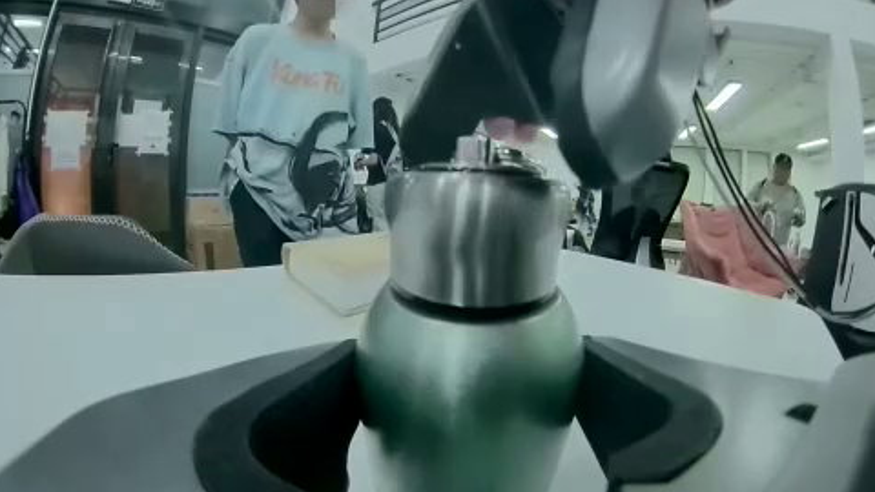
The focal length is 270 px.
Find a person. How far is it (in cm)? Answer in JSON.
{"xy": [292, 113], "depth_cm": 65.1}
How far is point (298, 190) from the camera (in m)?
0.644
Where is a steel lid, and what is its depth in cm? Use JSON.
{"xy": [474, 232], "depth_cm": 6.6}
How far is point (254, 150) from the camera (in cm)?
59.5
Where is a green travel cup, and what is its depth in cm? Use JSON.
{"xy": [465, 405], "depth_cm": 6.5}
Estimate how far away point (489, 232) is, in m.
0.066
